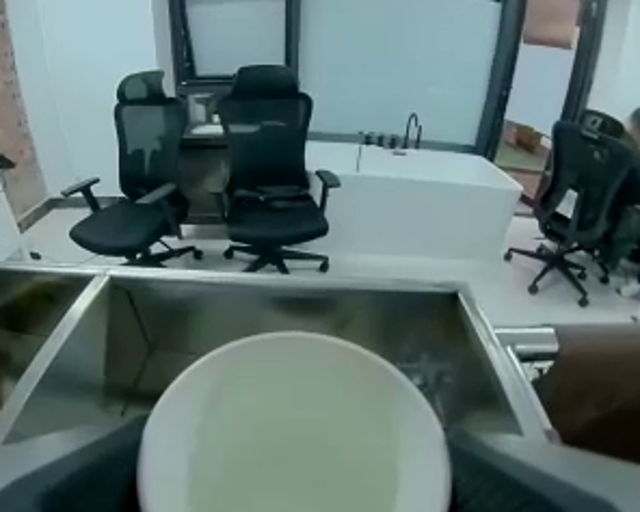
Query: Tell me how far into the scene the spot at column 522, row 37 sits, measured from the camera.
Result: 2.49 m
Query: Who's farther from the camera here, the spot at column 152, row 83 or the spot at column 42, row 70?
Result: the spot at column 42, row 70
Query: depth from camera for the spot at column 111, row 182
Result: 2.47 m
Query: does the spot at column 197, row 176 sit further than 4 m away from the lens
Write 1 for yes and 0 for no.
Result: 0
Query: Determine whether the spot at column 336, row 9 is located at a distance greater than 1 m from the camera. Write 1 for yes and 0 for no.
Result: 1
